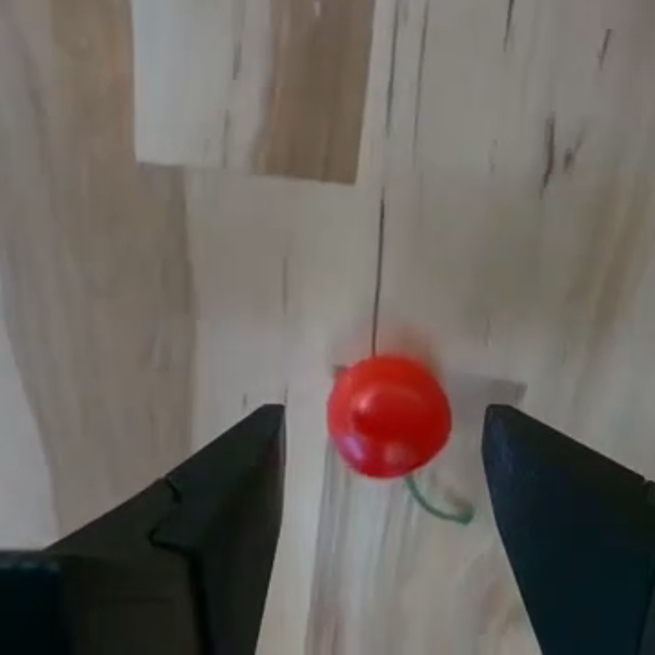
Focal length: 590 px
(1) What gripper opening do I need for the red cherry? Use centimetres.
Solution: Approximately 2.5 centimeters.
